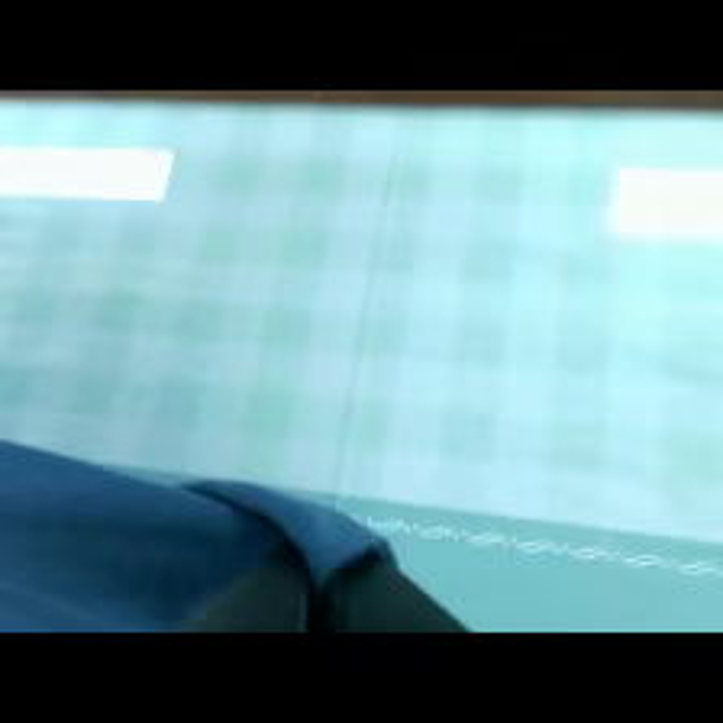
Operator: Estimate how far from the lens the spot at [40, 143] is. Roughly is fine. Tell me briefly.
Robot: The estimated depth of the spot at [40, 143] from the camera is 73 cm.
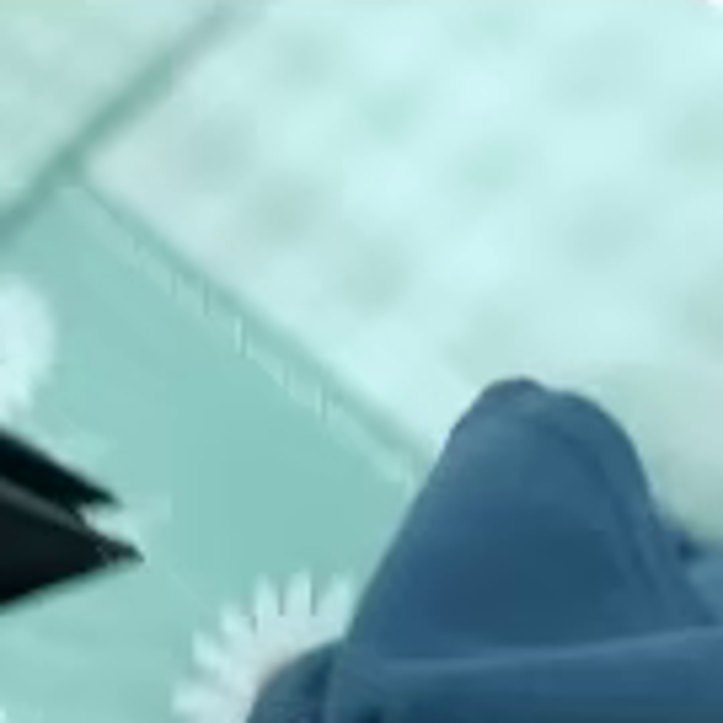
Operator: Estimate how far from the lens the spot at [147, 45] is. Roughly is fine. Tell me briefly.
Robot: The estimated depth of the spot at [147, 45] from the camera is 83 cm.
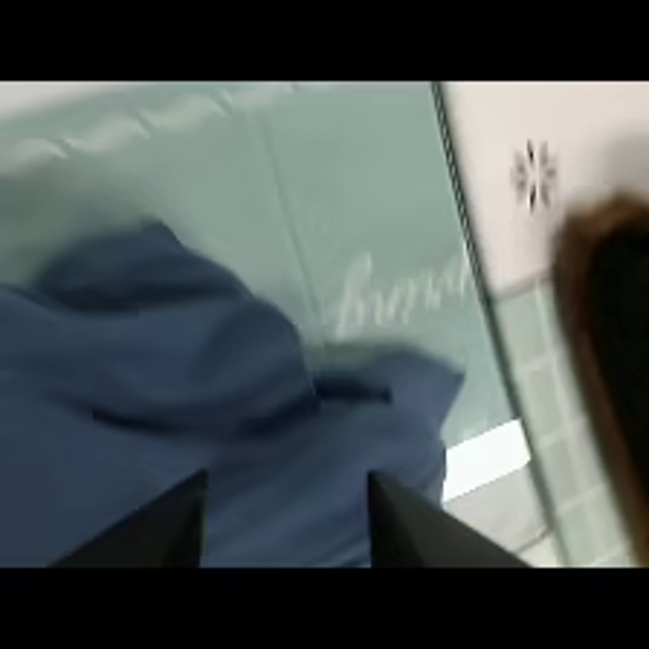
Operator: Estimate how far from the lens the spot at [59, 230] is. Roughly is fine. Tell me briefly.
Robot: The estimated depth of the spot at [59, 230] from the camera is 30 cm.
